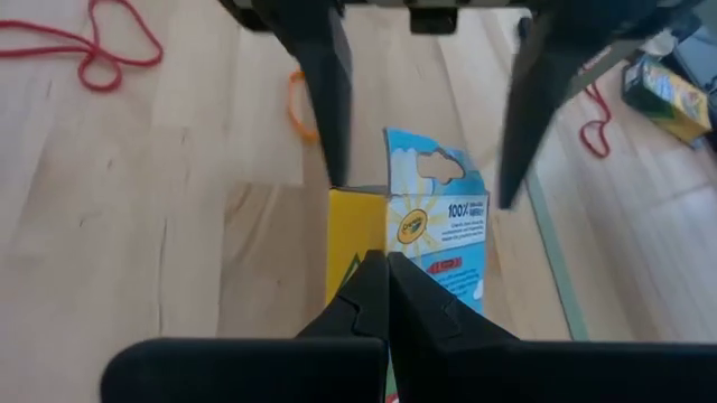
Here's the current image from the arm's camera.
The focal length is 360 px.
Prompt: I need to know which is nearer the camera, the spot at pixel <273, 58> or the spot at pixel <538, 179>.
(A) the spot at pixel <273, 58>
(B) the spot at pixel <538, 179>
Response: A

Prompt: Which one is closer up, the spot at pixel <449, 44> or the spot at pixel <82, 378>?
(A) the spot at pixel <82, 378>
(B) the spot at pixel <449, 44>
Response: A

Prompt: how far away is the spot at pixel <137, 330> from the camera in this shot
(A) 716 millimeters
(B) 80 millimeters
(C) 345 millimeters
(D) 167 millimeters
Response: D

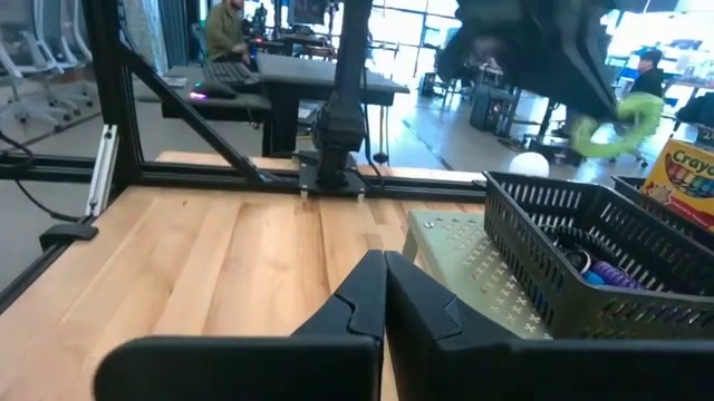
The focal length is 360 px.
Prompt: I need to know which is nearer the camera, the spot at pixel <577, 42> or the spot at pixel <18, 330>.
(A) the spot at pixel <577, 42>
(B) the spot at pixel <18, 330>
Response: A

Prompt: Which one is closer up, the spot at pixel <68, 54> or the spot at pixel <37, 256>?
(A) the spot at pixel <68, 54>
(B) the spot at pixel <37, 256>
Response: B

Prompt: how far away is the spot at pixel <283, 219> from the camera in this shot
(A) 180 millimeters
(B) 400 millimeters
(C) 595 millimeters
(D) 269 millimeters
Response: C

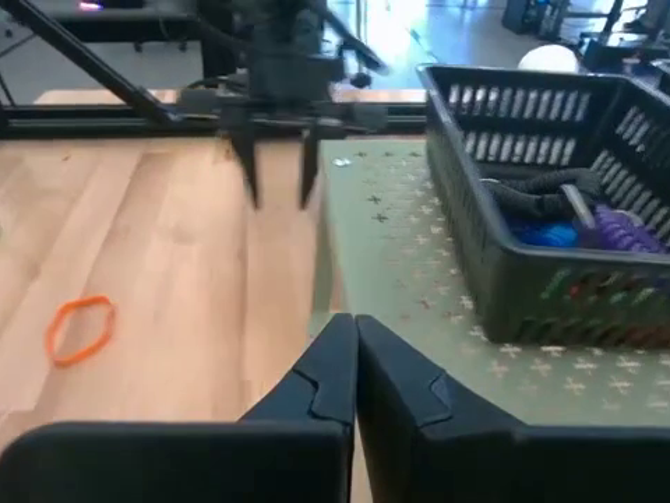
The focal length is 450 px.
Prompt: I need to know which is nearer the camera, the spot at pixel <560, 362> or the spot at pixel <419, 148>.
(A) the spot at pixel <560, 362>
(B) the spot at pixel <419, 148>
Response: A

Prompt: Which one is closer up, the spot at pixel <554, 382> or the spot at pixel <406, 50>?
(A) the spot at pixel <554, 382>
(B) the spot at pixel <406, 50>
Response: A

Prompt: how far away is the spot at pixel <303, 333> from the camera in this shot
(A) 357 millimeters
(B) 227 millimeters
(C) 561 millimeters
(D) 144 millimeters
Response: A

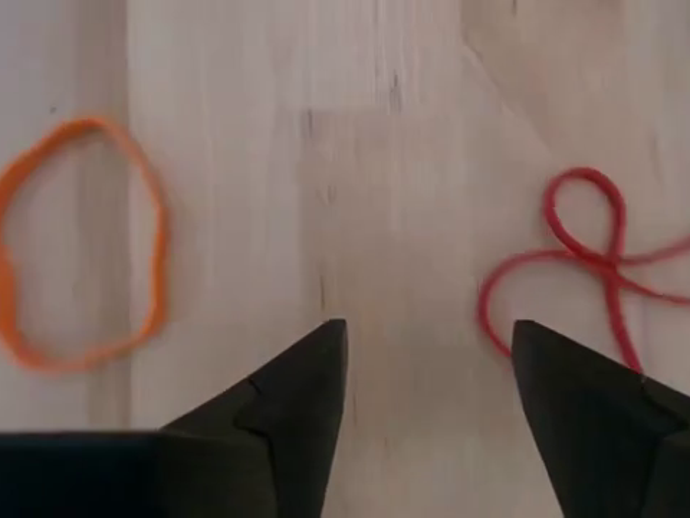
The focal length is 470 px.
Prompt: how far away is the spot at pixel <393, 184> from the camera in this shot
(A) 232 millimeters
(B) 128 millimeters
(C) 70 millimeters
Response: B

